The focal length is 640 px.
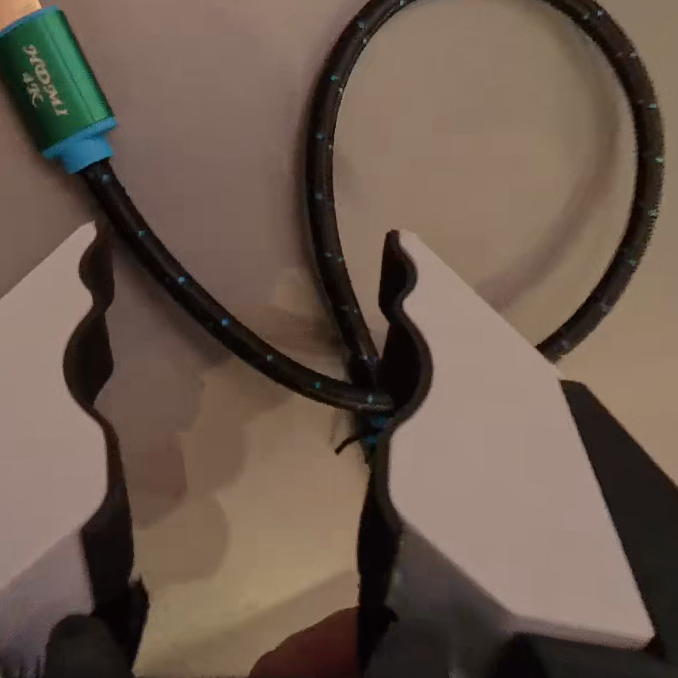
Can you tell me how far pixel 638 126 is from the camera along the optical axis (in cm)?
17.8

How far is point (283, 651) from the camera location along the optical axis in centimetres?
18.5

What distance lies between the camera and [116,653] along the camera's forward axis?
5.8cm

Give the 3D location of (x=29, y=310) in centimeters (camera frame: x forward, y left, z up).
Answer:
(9.7, 5.0, 0.5)

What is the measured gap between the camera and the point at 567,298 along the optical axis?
0.636ft

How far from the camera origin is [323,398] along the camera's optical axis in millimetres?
157

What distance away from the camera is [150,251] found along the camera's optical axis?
5.51 inches

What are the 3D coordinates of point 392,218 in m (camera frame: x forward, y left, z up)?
(0.170, -0.013, 0.032)

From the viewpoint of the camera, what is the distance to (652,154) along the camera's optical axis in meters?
0.18

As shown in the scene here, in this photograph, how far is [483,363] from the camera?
9.9cm

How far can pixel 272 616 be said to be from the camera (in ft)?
0.60
